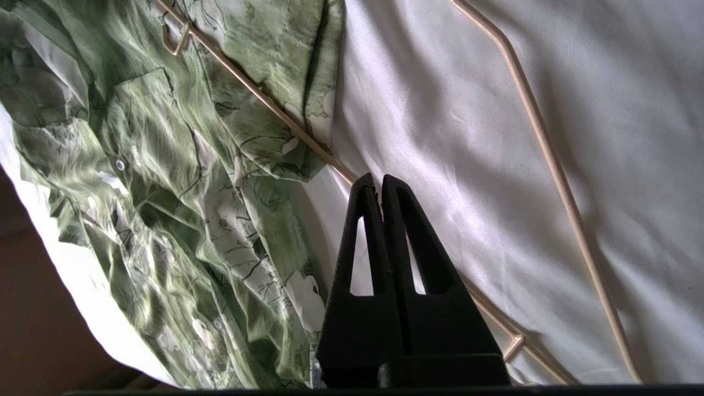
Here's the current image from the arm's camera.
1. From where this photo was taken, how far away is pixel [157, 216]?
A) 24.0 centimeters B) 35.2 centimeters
B) 35.2 centimeters
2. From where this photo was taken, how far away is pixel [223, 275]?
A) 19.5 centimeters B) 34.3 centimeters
B) 34.3 centimeters
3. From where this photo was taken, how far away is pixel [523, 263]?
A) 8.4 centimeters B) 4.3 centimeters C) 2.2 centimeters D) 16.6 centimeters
D) 16.6 centimeters
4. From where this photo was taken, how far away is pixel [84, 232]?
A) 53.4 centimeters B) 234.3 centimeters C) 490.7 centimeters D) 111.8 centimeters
A) 53.4 centimeters
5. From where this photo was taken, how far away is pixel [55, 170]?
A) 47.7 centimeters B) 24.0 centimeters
A) 47.7 centimeters
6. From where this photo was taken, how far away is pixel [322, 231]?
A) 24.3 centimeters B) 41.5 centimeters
A) 24.3 centimeters
